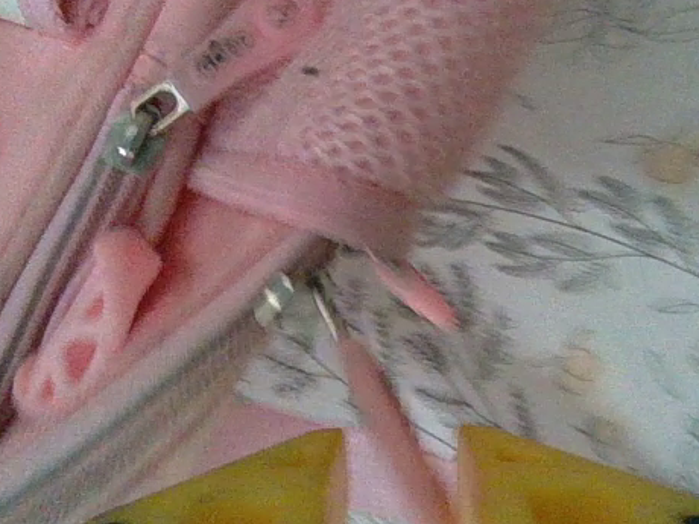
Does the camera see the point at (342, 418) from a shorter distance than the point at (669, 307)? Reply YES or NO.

NO.

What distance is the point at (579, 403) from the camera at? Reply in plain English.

From where the picture was taken, the point at (579, 403) is about 16.5 centimeters away.

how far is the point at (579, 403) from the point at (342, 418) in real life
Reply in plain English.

The vector from the point at (342, 418) to the point at (579, 403) has a length of 7.5 centimeters.

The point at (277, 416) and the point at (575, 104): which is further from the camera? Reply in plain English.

As for the point at (277, 416) and the point at (575, 104), the farther away is the point at (277, 416).

